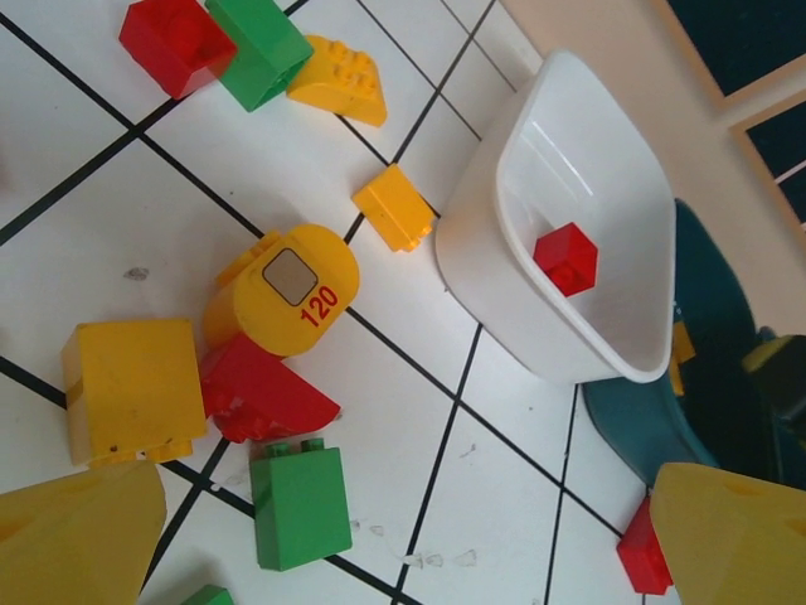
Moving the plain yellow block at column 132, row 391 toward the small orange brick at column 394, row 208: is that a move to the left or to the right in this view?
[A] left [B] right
[B]
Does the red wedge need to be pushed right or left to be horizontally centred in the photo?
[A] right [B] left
[A]
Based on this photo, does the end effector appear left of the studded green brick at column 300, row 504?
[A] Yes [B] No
[B]
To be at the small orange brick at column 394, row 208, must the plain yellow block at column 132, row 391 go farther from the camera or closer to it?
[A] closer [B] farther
[B]
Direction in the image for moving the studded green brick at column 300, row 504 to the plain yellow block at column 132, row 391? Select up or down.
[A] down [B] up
[B]
